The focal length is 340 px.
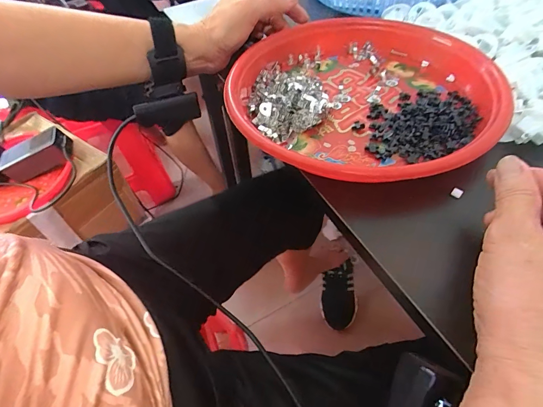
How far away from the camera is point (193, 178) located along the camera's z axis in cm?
125.7

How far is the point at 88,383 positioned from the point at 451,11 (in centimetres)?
48.4

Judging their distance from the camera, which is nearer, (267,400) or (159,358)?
(159,358)

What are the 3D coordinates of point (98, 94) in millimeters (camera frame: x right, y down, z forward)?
(-415, -260, 803)

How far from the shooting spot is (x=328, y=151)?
0.286 m

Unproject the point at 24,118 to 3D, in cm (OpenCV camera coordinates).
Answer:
(-58.4, -20.2, 79.4)

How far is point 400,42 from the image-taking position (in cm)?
36.8

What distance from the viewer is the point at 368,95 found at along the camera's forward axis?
12.92 inches

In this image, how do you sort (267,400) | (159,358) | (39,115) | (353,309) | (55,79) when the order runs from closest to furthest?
(159,358)
(55,79)
(267,400)
(39,115)
(353,309)

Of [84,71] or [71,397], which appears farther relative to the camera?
[84,71]

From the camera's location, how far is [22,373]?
0.560 feet

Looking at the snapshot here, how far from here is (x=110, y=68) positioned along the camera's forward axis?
319 millimetres

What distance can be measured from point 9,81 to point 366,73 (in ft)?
1.077

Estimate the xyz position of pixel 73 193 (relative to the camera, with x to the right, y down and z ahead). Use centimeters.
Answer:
(-41.6, -2.1, 70.3)

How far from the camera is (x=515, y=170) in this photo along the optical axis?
19.5cm

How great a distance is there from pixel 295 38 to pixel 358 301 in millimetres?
761

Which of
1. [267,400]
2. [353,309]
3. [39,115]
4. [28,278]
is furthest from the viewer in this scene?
[353,309]

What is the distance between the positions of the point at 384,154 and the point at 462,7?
236 mm

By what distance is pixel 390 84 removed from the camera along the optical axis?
337 mm

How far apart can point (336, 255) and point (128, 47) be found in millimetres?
721

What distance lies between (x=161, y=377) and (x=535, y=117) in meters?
0.340

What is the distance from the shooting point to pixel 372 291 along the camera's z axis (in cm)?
93.4
